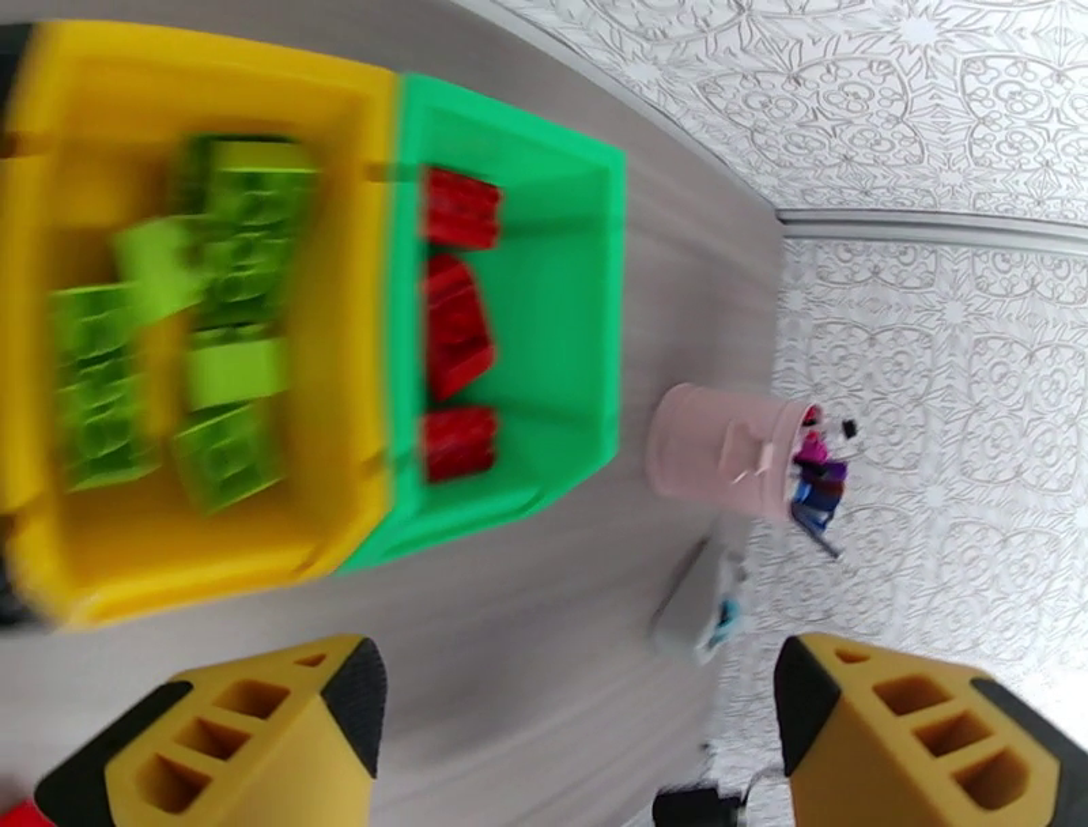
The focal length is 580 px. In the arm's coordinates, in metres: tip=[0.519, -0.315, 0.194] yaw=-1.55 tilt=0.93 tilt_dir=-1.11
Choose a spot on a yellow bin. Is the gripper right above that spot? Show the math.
Yellow bin: pixel (114, 573)
Spot straight below the gripper: (253, 500)
Gap right in the picture ≈ -0.061 m
Gap up in the picture ≈ -0.012 m
Picture right, in the arm's axes = (cos(yaw), sin(yaw)) = (cos(-1.55), sin(-1.55)) = (0.021, -1.000)
Picture up, in the arm's axes = (-sin(yaw), cos(yaw)) = (1.000, 0.021)
Move = gap right * picture right + gap up * picture up = -0.061 * (0.021, -1.000) + (-0.012) * (1.000, 0.021) = (-0.013, 0.061) m
Target = tip + move = (0.519, -0.315) + (-0.013, 0.061) = (0.506, -0.254) m
Length of the move = sqrt((-0.013)^2 + 0.061^2) = 0.062 m
Lined up (within 0.02 m)? 0.062 >= 0.02, so no
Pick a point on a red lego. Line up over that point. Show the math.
Red lego: pixel (459, 340)
Spot straight below the gripper: (253, 500)
Gap right in the picture ≈ 0.106 m
Gap up in the picture ≈ 0.053 m
Picture right, in the arm's axes = (cos(yaw), sin(yaw)) = (cos(-1.55), sin(-1.55)) = (0.021, -1.000)
Picture up, in the arm's axes = (-sin(yaw), cos(yaw)) = (1.000, 0.021)
Move = gap right * picture right + gap up * picture up = 0.106 * (0.021, -1.000) + 0.053 * (1.000, 0.021) = (0.055, -0.105) m
Target = tip + move = (0.519, -0.315) + (0.055, -0.105) = (0.574, -0.420) m
Length of the move = sqrt(0.055^2 + (-0.105)^2) = 0.119 m
Lined up before the move (within 0.02 m)? 0.119 >= 0.02, so no
